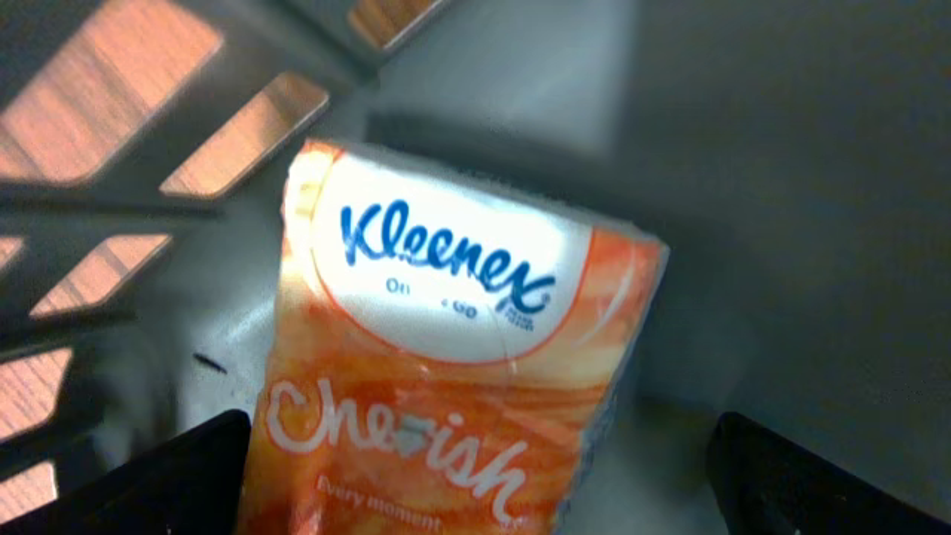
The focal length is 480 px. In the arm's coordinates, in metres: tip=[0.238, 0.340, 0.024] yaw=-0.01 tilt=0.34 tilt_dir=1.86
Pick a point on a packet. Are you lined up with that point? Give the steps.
Packet: pixel (464, 290)
Going straight down, the gripper lands at: (474, 438)
Gap right in the image ≈ 0.002 m
Gap up in the image ≈ 0.034 m
Image right, in the arm's axes = (cos(yaw), sin(yaw)) = (cos(-0.01), sin(-0.01)) = (1.000, -0.010)
Image up, in the arm's axes = (-sin(yaw), cos(yaw)) = (0.010, 1.000)
Move = gap right × image right + gap up × image up = 0.002 × (1.000, -0.010) + 0.034 × (0.010, 1.000) = (0.002, 0.034) m
New position = tip + move = (0.238, 0.340) + (0.002, 0.034) = (0.240, 0.374) m
Length of the move = √(0.002² + 0.034²) = 0.034 m
Lined up (within 0.02 m)? 0.034 ≥ 0.02, so no
